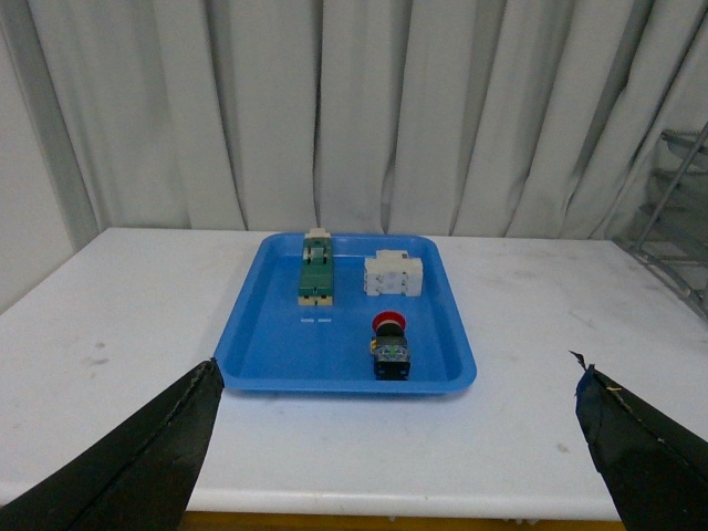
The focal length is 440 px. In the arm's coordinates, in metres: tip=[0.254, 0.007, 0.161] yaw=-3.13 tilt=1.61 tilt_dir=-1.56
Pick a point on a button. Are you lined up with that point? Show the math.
Button: at (392, 347)
Going straight down, the gripper lands: below the image
Offset right in the image ≈ 0.037 m
Offset up in the image ≈ 0.289 m
Image right, in the arm's axes = (cos(yaw), sin(yaw)) = (cos(-3.13), sin(-3.13)) = (-1.000, -0.012)
Image up, in the arm's axes = (-sin(yaw), cos(yaw)) = (0.012, -1.000)
Move = offset right * image right + offset up * image up = 0.037 * (-1.000, -0.012) + 0.289 * (0.012, -1.000) = (-0.034, -0.289) m
New position = tip + move = (0.254, 0.007) + (-0.034, -0.289) = (0.220, -0.282) m
Distance to move = sqrt((-0.034)^2 + (-0.289)^2) = 0.291 m
Lined up (within 0.02 m)? 0.291 >= 0.02, so no
